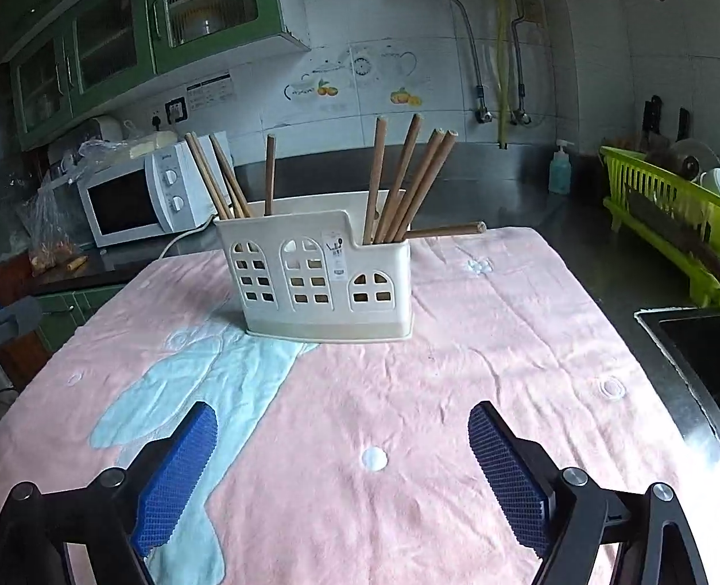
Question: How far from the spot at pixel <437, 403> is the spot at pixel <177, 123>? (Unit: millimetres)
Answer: 1259

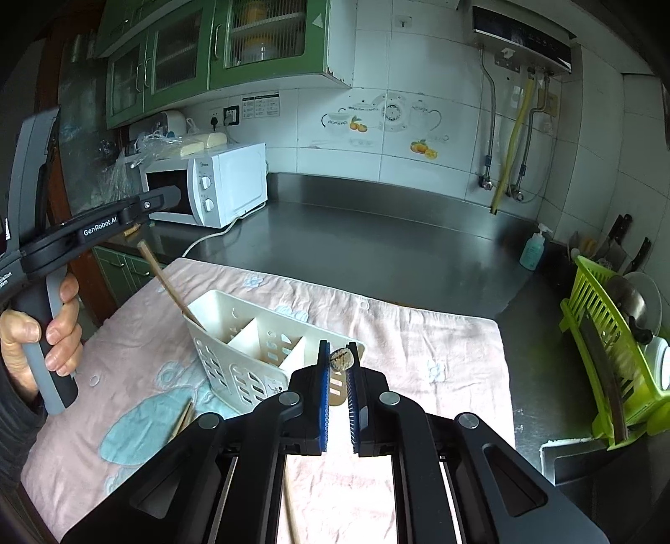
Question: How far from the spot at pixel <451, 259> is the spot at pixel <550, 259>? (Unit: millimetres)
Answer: 396

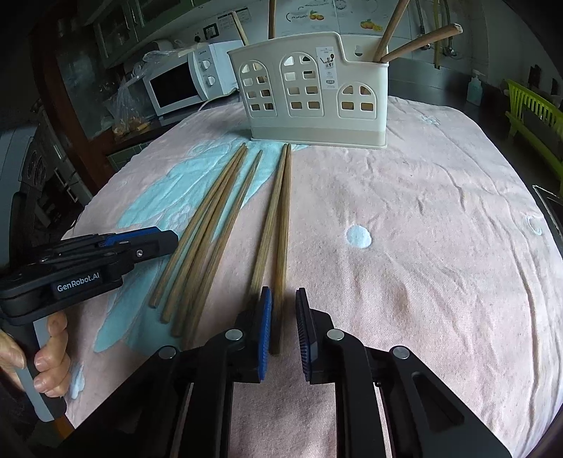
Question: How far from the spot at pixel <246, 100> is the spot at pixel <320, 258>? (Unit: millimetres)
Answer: 237

